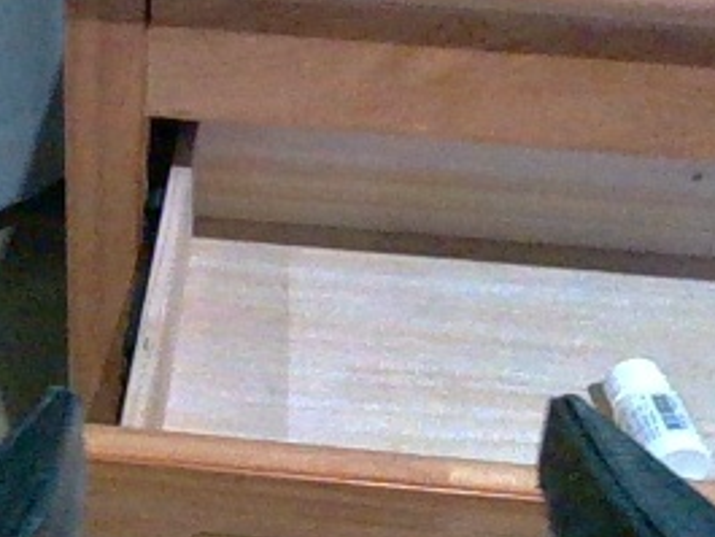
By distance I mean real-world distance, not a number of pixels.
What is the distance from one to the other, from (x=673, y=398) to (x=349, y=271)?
17.1cm

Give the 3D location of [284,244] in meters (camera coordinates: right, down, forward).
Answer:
(-0.040, -0.013, 0.586)

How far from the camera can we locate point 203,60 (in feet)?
1.489

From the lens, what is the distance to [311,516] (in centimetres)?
32.7

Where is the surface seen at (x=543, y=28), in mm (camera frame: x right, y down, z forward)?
(76, -100, 458)

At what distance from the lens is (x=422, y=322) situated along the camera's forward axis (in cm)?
55.1

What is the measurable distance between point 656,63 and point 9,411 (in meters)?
0.577

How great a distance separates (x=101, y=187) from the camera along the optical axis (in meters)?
0.477

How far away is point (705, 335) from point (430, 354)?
14.4 centimetres

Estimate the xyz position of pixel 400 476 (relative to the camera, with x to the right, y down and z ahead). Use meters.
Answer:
(0.012, 0.060, 0.322)

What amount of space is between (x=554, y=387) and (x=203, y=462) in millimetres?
252

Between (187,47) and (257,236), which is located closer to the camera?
(187,47)

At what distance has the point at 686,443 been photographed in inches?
18.24

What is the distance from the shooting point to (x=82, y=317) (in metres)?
0.503

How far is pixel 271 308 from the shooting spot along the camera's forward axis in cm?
54.4

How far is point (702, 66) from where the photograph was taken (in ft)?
1.540

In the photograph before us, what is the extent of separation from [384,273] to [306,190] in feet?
0.209

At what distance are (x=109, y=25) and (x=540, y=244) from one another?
284 millimetres

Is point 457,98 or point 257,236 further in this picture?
point 257,236

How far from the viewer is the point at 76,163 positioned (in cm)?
47.2
